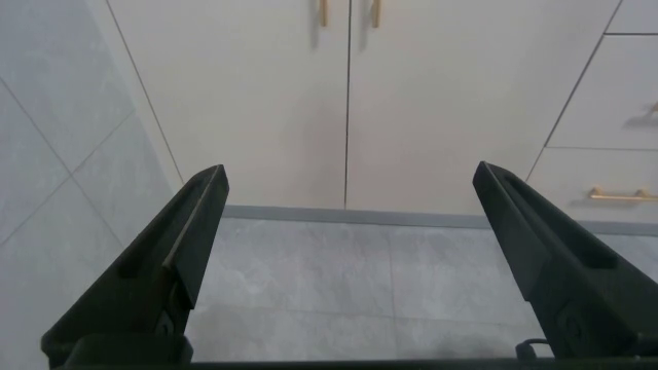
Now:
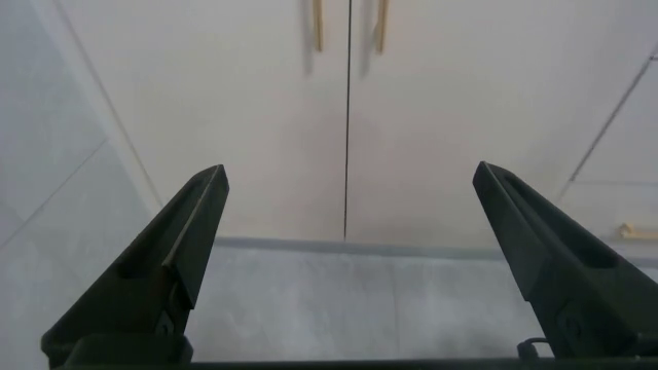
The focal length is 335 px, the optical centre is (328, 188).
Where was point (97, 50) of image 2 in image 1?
[131, 27]
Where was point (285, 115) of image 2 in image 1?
[293, 86]
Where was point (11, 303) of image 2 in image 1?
[61, 241]
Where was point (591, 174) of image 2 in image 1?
[562, 140]
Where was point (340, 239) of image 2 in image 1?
[341, 207]
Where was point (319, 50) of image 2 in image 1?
[324, 26]
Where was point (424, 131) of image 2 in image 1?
[414, 100]
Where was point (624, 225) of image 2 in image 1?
[594, 189]
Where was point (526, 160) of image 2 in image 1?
[505, 128]
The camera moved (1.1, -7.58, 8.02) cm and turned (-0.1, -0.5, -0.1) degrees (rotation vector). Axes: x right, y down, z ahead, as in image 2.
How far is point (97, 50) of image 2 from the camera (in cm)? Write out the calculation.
In image 1: (131, 27)
Lens distortion: small
With the camera's turn undone = (131, 27) rotated by (0.1, 0.5, 0.1) degrees = (135, 27)
Parallax in x = 135 - 97 = 38 px
Pixels from centre = 135 - 328 = -193 px
Depth = (focal length * move right - pixels from centre * move ahead) / parallax = (335 * 1.1 - (-193) * 8.02) / 38 = (368.5 - (-1547.86)) / 38 = 1916.36 / 38 = 50.4 cm
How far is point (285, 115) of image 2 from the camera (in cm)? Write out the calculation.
In image 1: (293, 86)
Lens distortion: small
With the camera's turn undone = (293, 86) rotated by (0.1, 0.5, 0.1) degrees = (296, 85)
Parallax in y = 85 - 115 = -30 px
Pixels from centre = 85 - 188 = -103 px
Depth = (focal length * move down - pixels from centre * move ahead) / parallax = (335 * (-7.58) - (-103) * 8.02) / (-30) = (-2539.3 - (-826.06)) / (-30) = -1713.24 / (-30) = 57.1 cm
